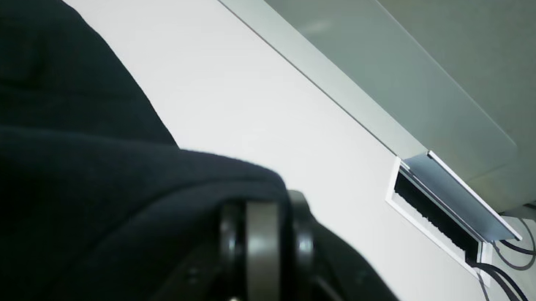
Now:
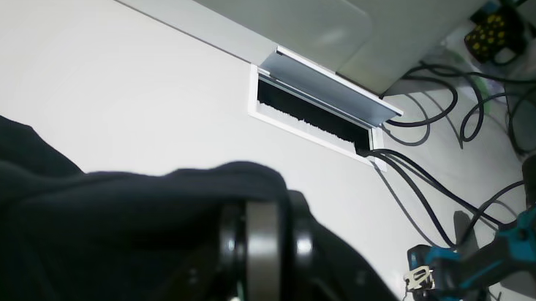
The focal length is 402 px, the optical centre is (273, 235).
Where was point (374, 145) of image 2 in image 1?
[481, 258]
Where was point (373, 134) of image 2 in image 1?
[483, 247]
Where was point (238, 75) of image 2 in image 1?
[382, 164]
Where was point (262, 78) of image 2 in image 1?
[402, 171]
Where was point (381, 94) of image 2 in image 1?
[500, 213]
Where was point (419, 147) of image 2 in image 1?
[522, 272]
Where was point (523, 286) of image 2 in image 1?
out of view
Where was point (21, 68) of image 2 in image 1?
[226, 114]
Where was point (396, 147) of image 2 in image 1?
[502, 266]
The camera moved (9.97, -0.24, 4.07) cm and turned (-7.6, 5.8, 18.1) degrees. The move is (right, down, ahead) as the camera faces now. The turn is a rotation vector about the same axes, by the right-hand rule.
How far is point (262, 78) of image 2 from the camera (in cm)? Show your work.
Same point in image 1: (402, 171)
Lens distortion: small
Without the rotation = (402, 171) rotated by (7.6, -5.8, -18.1) degrees = (328, 86)
Parallax in x = 328 - 262 = 66 px
Pixels from centre = 328 - 273 = 55 px
Depth = (focal length * move right - pixels from centre * move ahead) / parallax = (402 * 9.97 - 55 * 4.07) / 66 = (4007.94 - 223.85) / 66 = 3784.09 / 66 = 57.3 cm
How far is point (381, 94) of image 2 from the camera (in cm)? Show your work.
Same point in image 1: (500, 213)
Lens distortion: small
Without the rotation = (500, 213) rotated by (7.6, -5.8, -18.1) degrees = (429, 100)
Parallax in x = 429 - 381 = 48 px
Pixels from centre = 429 - 273 = 156 px
Depth = (focal length * move right - pixels from centre * move ahead) / parallax = (402 * 9.97 - 156 * 4.07) / 48 = (4007.94 - 634.92) / 48 = 3373.02 / 48 = 70.3 cm
